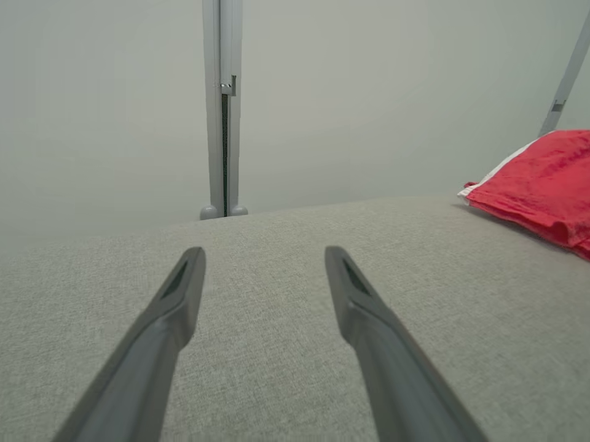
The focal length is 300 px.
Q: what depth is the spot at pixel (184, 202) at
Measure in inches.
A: about 25.1 in
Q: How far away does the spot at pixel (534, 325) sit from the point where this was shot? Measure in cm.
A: about 21.7 cm
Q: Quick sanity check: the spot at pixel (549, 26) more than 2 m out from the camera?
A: no
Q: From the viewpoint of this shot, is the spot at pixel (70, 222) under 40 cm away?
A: no
